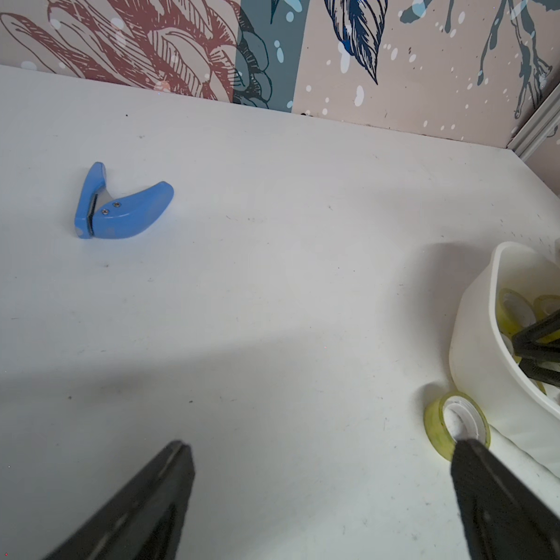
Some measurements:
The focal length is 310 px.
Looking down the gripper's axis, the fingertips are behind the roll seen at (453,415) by 0.106 m.
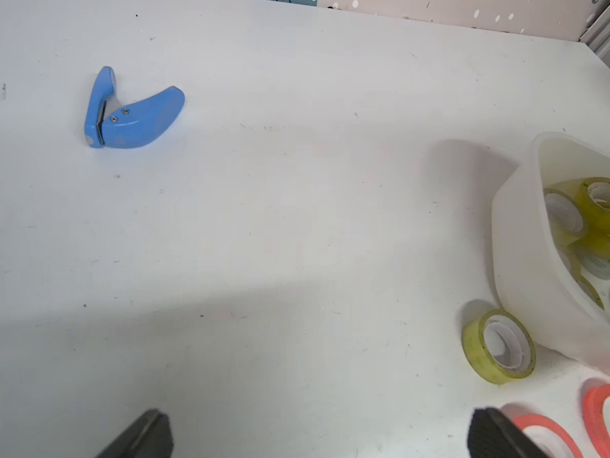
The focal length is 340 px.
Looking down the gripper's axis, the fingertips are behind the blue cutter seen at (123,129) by 0.161 m.
